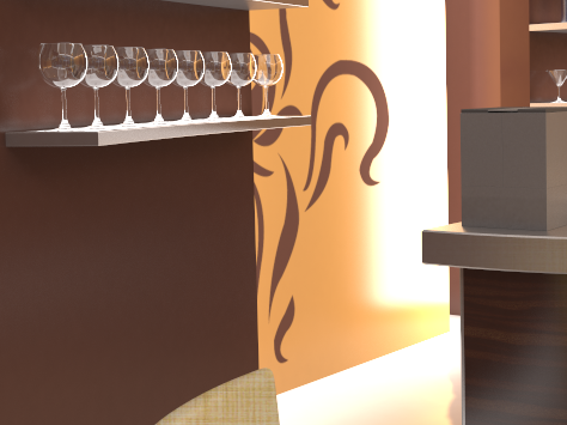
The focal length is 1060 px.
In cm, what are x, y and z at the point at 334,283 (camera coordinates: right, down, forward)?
(27, 37, 563)

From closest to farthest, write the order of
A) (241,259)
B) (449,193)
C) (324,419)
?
(241,259), (324,419), (449,193)

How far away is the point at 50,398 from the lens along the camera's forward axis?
2.96 m

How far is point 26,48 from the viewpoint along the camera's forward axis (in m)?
2.81

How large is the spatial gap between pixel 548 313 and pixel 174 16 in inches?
61.3

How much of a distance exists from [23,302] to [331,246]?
2.92 meters

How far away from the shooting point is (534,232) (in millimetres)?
2867

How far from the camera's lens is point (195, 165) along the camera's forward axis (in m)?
3.65

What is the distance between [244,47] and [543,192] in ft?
4.70

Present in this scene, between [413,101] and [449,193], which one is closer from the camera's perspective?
[413,101]

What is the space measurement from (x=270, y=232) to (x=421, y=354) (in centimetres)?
132

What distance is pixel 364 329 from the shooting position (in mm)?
5846

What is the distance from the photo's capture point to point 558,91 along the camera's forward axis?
556cm

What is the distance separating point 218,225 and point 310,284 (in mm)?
1759

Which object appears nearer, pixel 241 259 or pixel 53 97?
pixel 53 97

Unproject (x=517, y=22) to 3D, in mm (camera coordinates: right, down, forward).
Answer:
(1260, -1028, 5601)

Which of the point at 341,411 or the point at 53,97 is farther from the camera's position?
the point at 341,411

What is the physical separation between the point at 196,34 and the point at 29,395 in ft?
4.49

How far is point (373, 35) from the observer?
18.9 ft

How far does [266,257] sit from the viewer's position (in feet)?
17.1

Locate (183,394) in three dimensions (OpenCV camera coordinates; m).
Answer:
(-0.33, 0.60, 3.64)

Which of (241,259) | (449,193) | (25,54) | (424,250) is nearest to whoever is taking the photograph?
(25,54)

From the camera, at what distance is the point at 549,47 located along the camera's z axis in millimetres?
5676
